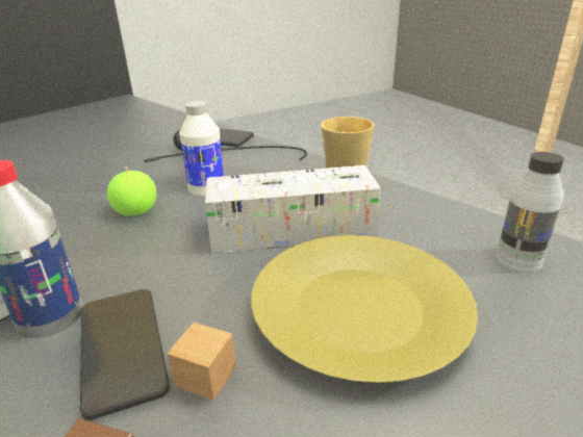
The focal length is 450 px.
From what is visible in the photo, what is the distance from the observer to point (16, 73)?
1.058 metres

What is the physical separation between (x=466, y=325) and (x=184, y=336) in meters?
0.253

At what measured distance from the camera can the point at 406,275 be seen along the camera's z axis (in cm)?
49.7

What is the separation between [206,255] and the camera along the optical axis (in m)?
0.553

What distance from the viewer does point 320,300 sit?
0.469 metres

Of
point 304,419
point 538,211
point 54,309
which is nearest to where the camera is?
point 304,419

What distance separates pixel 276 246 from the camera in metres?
0.562

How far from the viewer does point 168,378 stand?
38.1 centimetres

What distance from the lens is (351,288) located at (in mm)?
485

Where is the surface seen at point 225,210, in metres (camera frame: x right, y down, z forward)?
(-0.079, -0.009, 0.528)

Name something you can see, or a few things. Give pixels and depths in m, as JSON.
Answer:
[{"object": "block", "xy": [202, 360], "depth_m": 0.355}, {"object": "plate", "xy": [364, 308], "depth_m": 0.457}, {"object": "cup", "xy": [347, 143], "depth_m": 0.652}]

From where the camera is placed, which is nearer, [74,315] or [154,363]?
[154,363]

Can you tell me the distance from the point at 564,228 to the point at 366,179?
6.112ft

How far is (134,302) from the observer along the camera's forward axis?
18.33 inches

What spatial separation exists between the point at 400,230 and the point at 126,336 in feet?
1.182

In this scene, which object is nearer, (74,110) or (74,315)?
(74,315)

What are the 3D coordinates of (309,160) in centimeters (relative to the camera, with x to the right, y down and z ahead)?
(3.3, -10.5, 80.8)

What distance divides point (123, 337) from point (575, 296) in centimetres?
46.0
